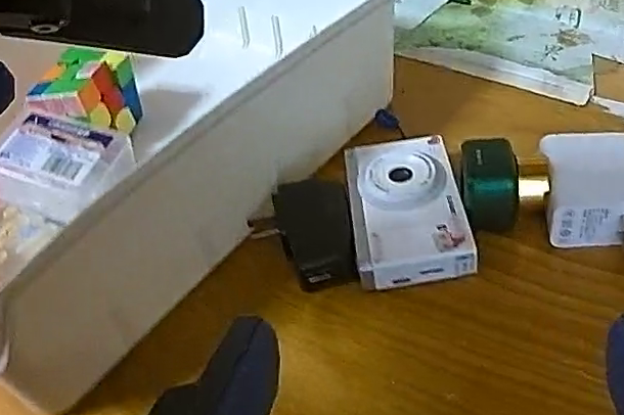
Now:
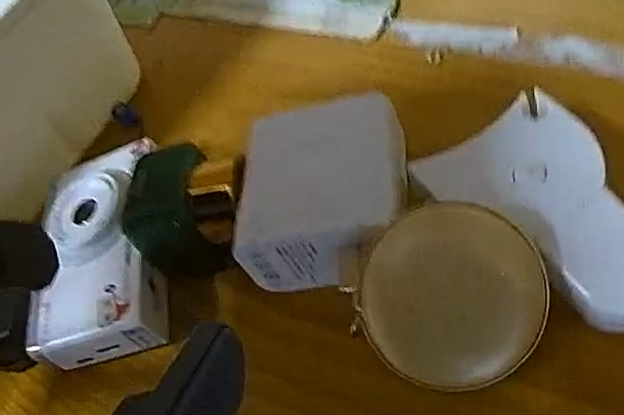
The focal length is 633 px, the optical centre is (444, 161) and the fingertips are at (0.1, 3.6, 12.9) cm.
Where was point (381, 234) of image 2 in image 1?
out of view
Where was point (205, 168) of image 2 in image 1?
[519, 157]
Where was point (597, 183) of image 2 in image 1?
out of view
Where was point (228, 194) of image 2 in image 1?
[545, 175]
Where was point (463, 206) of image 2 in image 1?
out of view
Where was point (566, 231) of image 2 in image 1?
out of view
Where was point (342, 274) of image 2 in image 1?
[620, 234]
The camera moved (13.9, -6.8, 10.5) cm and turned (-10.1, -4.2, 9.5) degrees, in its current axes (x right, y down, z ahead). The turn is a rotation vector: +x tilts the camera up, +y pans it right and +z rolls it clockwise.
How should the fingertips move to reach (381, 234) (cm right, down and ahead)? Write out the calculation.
Same point in image 1: out of view, so can't triangulate
Depth by eye ≈ 17.5 cm
Right of the camera = (x − centre x) × depth / focal length = (381 − 444) × 17.5 / 633 = -1.7 cm
Down from the camera = (y − centre y) × depth / focal length = (234 − 161) × 17.5 / 633 = 2.0 cm
Offset = (right, down, depth) − fingertips = (-1.7, 2.0, 17.5) − (0.1, 3.6, 12.9) = (-1.8, -1.6, 4.6) cm
Between the fingers? no
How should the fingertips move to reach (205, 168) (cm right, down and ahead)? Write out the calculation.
Same point in image 1: (519, 157)
Lens distortion: small
Corrected for the turn = (519, 157) rotated by (10.1, 4.2, -9.5) degrees = (557, 27)
Parallax in x = 557 − 205 = 352 px
Pixels from centre = 557 − 444 = 113 px
Depth = (focal length × move right − pixels from centre × move ahead) / parallax = (633 × 13.9 − 113 × 10.5) / 352 = (8798.7 − 1186.5) / 352 = 7612.2 / 352 = 21.6 cm
Right of the camera ≈ -8.6 cm
Down from the camera ≈ 0.2 cm
Offset = (right, down, depth) − fingertips = (-8.6, 0.2, 21.6) − (0.1, 3.6, 12.9) = (-8.7, -3.4, 8.7) cm
Between the fingers? no
